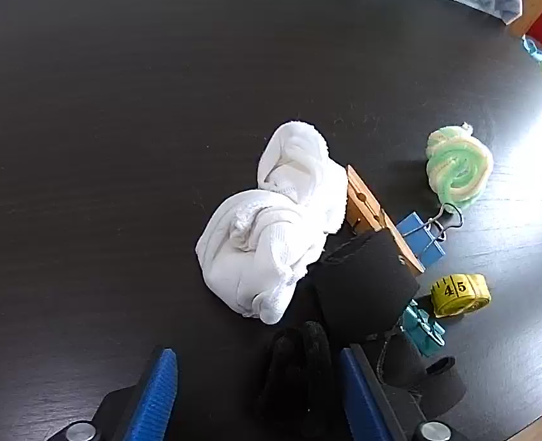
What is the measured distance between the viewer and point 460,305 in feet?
0.519

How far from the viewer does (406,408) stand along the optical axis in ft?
0.270

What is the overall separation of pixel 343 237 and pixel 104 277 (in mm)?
103

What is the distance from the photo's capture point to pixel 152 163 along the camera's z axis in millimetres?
169

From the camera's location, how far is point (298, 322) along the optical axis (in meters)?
0.150

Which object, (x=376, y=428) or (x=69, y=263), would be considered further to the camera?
(x=69, y=263)

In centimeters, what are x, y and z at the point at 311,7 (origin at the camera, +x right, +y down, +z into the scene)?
(3.1, -16.2, 26.7)

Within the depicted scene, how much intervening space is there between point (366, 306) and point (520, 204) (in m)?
0.167

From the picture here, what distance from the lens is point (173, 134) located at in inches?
7.03

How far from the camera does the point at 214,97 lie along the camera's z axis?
0.196m

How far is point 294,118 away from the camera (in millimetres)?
202

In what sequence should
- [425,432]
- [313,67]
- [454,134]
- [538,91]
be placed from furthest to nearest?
[538,91], [313,67], [454,134], [425,432]

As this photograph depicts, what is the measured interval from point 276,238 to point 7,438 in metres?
0.121

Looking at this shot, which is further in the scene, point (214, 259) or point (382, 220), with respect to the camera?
point (382, 220)

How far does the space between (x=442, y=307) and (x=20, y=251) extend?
181mm

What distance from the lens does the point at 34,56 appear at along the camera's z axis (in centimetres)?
18.5

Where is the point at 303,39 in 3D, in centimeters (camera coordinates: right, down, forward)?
(2.2, -12.0, 24.1)

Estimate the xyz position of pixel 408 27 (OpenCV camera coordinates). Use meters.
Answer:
(0.117, -0.166, 0.293)

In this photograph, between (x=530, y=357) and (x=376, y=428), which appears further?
(x=530, y=357)

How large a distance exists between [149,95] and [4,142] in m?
0.077

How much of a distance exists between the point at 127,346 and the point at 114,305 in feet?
0.054

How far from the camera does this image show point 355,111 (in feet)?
0.713

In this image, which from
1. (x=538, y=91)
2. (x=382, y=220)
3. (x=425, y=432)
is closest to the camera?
(x=425, y=432)
